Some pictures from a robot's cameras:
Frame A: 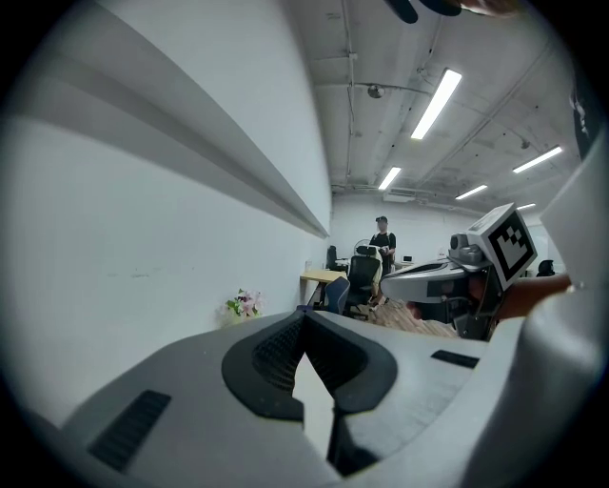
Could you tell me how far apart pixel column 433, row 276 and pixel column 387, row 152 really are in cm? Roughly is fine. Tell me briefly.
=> About 392 centimetres apart.
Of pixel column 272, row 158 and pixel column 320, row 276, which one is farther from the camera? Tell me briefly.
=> Pixel column 320, row 276 sits farther back.
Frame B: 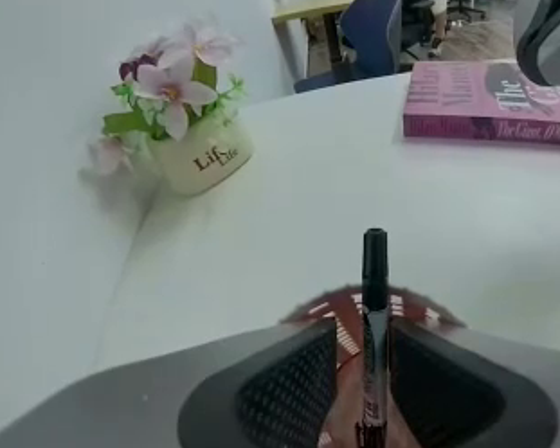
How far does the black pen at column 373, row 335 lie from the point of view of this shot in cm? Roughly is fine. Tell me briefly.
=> Close to 10 centimetres.
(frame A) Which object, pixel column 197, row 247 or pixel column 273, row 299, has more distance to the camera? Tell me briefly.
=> That's pixel column 273, row 299.
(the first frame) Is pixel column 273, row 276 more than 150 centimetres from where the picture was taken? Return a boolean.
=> False
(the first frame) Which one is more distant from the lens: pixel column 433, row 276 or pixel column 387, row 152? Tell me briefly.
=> It's pixel column 387, row 152.
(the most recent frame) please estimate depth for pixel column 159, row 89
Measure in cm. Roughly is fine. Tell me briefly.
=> 22 centimetres, roughly.
